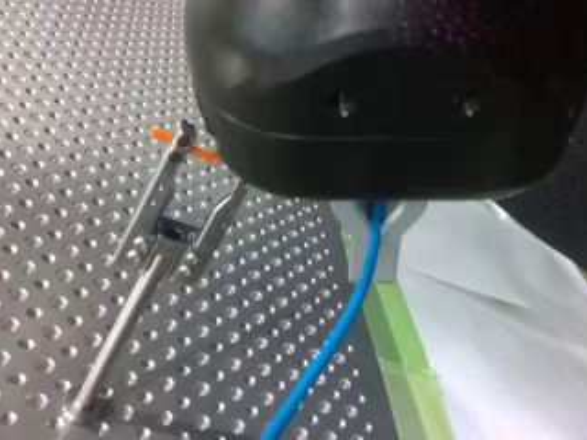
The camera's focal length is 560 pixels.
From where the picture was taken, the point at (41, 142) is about 39.7 centimeters away.
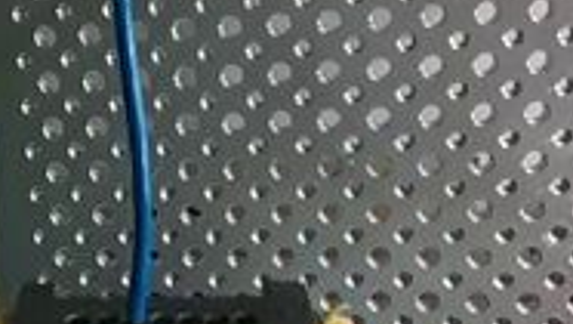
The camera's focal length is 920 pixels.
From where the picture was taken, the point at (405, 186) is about 40.3 centimeters away.
